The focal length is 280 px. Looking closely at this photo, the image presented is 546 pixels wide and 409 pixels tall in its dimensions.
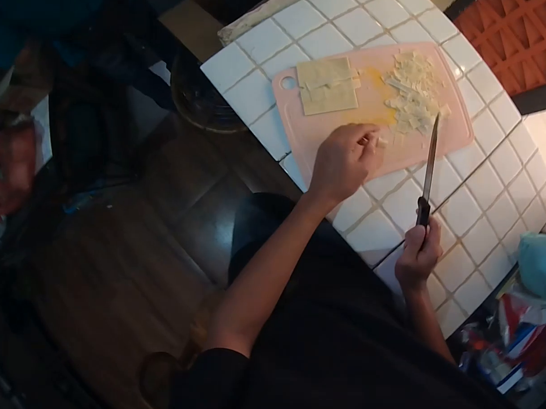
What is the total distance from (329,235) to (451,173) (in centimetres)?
26.4

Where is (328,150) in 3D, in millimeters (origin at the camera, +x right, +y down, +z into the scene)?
(81, -80, 401)

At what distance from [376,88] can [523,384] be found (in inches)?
46.39

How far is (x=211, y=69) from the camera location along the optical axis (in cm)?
47.6

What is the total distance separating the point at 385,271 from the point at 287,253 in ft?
0.66

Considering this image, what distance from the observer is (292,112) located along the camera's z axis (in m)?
0.46

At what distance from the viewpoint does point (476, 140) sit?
429 millimetres

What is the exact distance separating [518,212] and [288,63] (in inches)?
22.82

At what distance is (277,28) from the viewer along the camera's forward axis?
18.17 inches

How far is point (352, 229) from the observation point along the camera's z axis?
0.47 m

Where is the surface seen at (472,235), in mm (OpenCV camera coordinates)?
(391, 63, 442)

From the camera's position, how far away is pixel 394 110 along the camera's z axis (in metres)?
0.44

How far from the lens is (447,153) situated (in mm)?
437

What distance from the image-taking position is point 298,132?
17.97 inches

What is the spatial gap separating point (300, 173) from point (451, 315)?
0.42m

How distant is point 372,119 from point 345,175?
14.1 centimetres

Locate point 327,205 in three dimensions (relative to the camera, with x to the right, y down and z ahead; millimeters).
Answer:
(78, 1, 391)

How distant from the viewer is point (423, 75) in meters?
0.43
